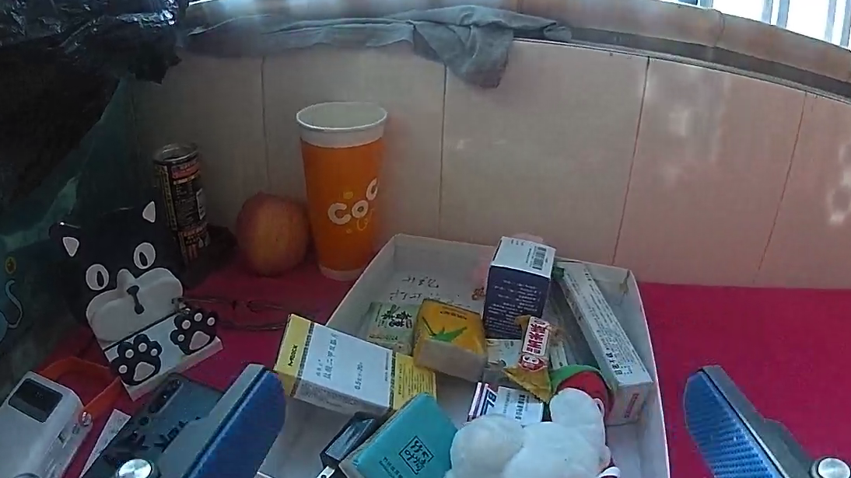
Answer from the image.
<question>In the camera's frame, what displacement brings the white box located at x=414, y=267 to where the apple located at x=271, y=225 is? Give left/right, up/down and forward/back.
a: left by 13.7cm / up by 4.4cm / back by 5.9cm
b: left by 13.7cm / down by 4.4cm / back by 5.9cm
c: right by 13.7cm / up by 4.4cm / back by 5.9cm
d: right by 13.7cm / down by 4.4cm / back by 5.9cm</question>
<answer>a</answer>
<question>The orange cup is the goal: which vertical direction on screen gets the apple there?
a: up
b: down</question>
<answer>a</answer>
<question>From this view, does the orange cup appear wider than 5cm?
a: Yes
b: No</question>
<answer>a</answer>
